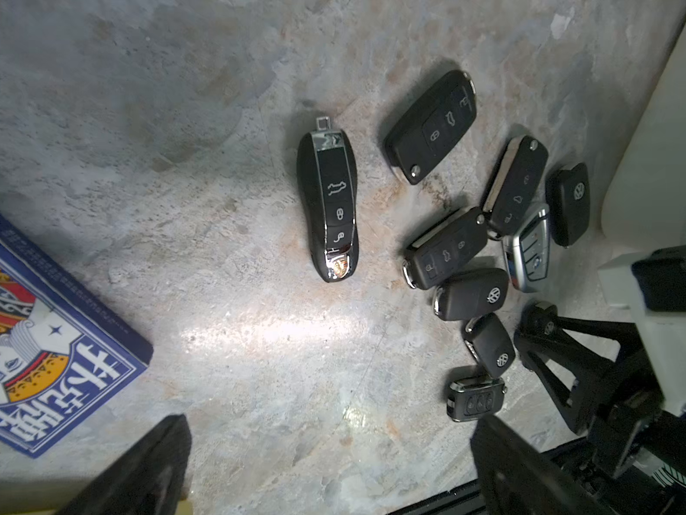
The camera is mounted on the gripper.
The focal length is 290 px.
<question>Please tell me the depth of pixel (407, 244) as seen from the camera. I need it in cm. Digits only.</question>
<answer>20.2</answer>
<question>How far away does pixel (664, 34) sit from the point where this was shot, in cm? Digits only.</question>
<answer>25.9</answer>
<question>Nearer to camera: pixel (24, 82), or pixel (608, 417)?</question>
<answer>pixel (24, 82)</answer>
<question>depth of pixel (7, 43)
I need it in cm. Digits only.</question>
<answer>10.0</answer>
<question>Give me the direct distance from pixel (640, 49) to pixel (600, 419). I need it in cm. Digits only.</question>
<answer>27.7</answer>
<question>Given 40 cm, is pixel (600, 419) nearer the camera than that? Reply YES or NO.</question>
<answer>YES.</answer>
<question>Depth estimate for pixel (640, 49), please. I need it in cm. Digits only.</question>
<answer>25.2</answer>
